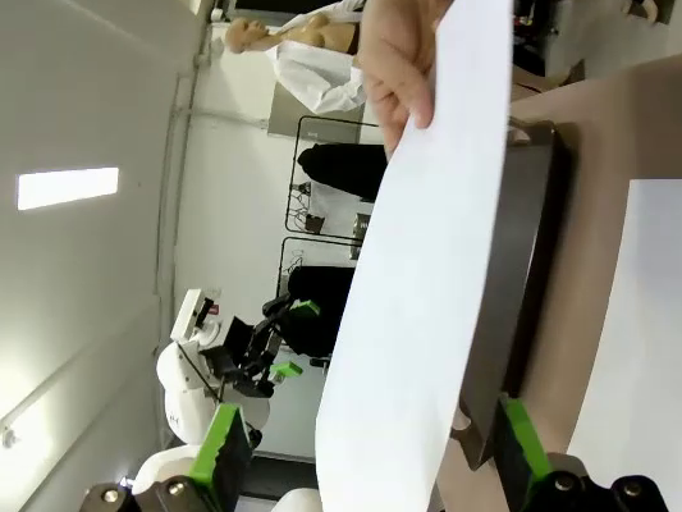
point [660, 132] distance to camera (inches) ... 10.6
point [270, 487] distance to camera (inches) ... 182.8
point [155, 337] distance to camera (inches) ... 173.9
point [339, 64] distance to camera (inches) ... 75.0
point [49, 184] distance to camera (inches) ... 89.5
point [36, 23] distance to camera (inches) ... 69.1
